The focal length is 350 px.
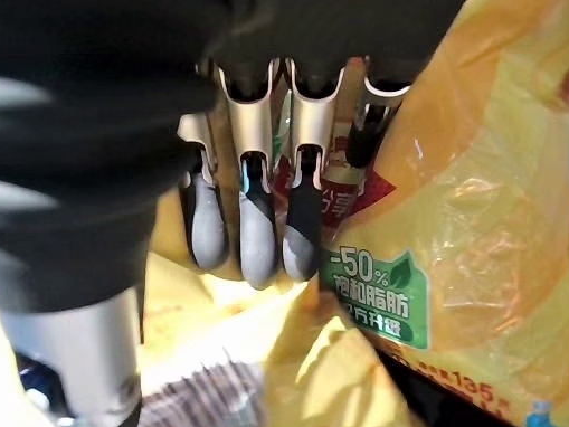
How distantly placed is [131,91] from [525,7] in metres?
0.148

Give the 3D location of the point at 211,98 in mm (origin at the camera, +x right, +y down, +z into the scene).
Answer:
(-12, -19, 60)

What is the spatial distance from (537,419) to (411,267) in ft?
0.234

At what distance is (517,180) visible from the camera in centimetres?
13.2

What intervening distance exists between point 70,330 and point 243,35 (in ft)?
0.205

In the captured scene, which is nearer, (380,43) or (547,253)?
(380,43)

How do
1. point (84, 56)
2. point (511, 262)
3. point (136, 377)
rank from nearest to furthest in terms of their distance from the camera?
point (84, 56) → point (136, 377) → point (511, 262)

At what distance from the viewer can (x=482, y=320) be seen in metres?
0.132

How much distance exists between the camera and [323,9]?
2.56 inches

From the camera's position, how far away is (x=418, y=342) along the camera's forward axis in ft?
0.455

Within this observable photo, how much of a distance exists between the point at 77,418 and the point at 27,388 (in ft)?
0.042

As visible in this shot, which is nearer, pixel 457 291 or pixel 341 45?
pixel 341 45

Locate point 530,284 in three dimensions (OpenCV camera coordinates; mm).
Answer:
(88, 26, 131)

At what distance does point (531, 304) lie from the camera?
5.16 inches

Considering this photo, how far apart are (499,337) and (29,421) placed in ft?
0.539

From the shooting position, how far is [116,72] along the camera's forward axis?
4.6 centimetres

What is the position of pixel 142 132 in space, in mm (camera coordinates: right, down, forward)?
(-21, -12, 52)

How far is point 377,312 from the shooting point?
0.145 meters

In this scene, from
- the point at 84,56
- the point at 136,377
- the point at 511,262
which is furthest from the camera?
the point at 511,262

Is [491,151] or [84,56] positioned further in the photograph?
[491,151]

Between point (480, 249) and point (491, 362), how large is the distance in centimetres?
4.3

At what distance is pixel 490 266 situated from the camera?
5.15 inches

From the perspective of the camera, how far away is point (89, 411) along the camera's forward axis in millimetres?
71
